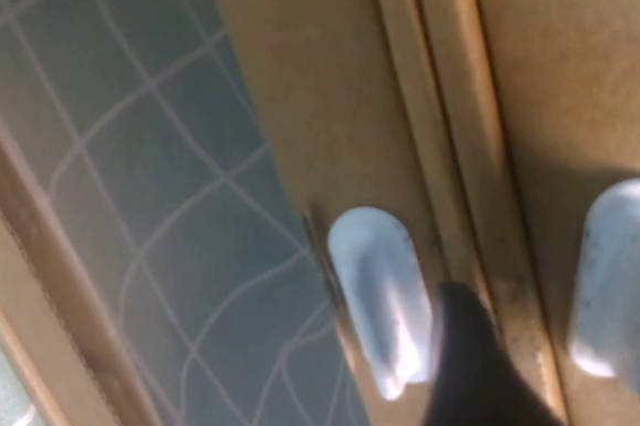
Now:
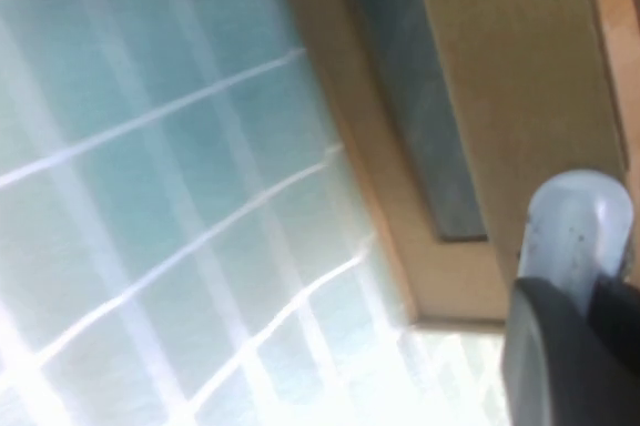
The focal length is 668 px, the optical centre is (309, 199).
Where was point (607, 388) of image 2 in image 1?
on the gripper
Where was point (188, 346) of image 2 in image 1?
out of view
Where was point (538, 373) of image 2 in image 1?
on the gripper
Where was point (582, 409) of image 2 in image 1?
on the gripper
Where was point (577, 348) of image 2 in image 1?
on the gripper
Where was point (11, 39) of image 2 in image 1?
out of view
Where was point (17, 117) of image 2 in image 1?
out of view
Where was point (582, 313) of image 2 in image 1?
on the gripper
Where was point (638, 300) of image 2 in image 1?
on the gripper
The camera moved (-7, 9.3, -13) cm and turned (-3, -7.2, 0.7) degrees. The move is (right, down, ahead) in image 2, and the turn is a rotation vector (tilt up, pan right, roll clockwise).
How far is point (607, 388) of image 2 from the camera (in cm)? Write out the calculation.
Match in image 1: it moves with the camera, so can't triangulate
Depth by eye ≈ 7.3 cm
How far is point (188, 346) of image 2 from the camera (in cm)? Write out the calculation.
Match in image 1: out of view, so can't triangulate
Depth by eye ≈ 18.0 cm
